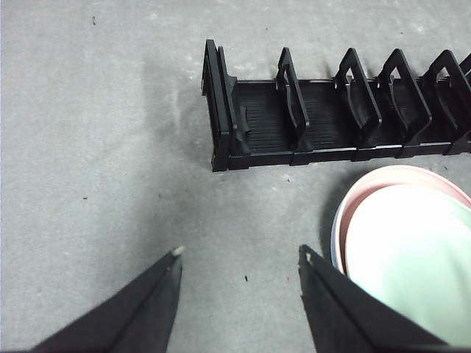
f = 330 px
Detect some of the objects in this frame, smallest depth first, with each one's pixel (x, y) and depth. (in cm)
1. light green plate: [408, 247], 37.0 cm
2. pink bowl: [377, 179], 37.9 cm
3. black dish rack: [349, 115], 41.9 cm

